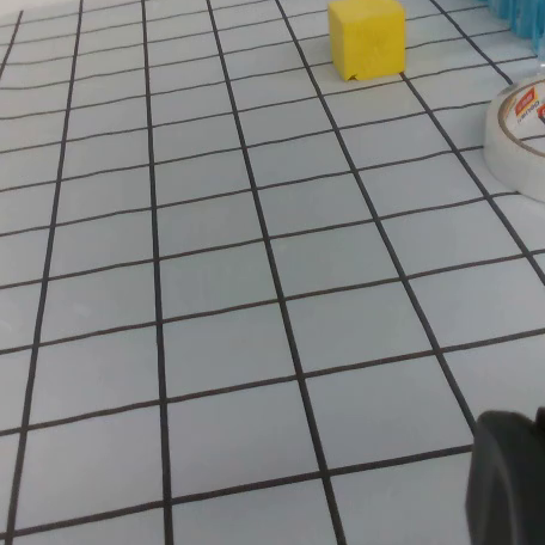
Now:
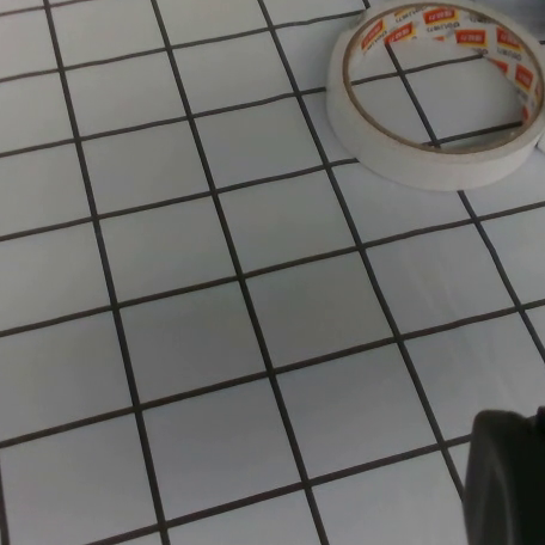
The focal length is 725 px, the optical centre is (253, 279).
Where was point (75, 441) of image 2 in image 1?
[244, 397]
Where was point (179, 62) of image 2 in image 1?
[344, 136]
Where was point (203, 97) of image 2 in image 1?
[367, 158]
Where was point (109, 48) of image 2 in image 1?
[285, 132]
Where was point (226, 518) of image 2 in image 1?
[396, 466]
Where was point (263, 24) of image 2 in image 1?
[421, 109]
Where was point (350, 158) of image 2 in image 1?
[511, 191]
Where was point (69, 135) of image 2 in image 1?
[248, 186]
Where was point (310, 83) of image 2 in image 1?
[467, 142]
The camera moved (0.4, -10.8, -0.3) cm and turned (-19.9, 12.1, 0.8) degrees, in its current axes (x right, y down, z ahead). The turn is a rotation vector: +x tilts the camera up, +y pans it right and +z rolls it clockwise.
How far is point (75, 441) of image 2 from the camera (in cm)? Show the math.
Match in image 1: (244, 397)
Lens distortion: small
Corrected for the turn = (244, 397) rotated by (19.9, -12.1, -0.8) degrees = (86, 143)
Disparity in y = 143 - 441 = -298 px
Pixels from centre = 143 - 279 = -136 px
Depth = (focal length · move down - pixels from centre · move ahead) / disparity = (725 · (-10.8) - (-136) · (-0.3)) / (-298) = (-7830 - 40.8) / (-298) = -7870.8 / (-298) = 26.4 cm
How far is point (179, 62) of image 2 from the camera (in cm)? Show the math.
Match in image 1: (344, 136)
Lens distortion: small
Corrected for the turn = (344, 136) rotated by (19.9, -12.1, -0.8) degrees = (186, -158)
Disparity in y = -158 - 62 = -220 px
Pixels from centre = -158 - 279 = -437 px
Depth = (focal length · move down - pixels from centre · move ahead) / disparity = (725 · (-10.8) - (-437) · (-0.3)) / (-220) = (-7830 - 131.1) / (-220) = -7961.1 / (-220) = 36.2 cm
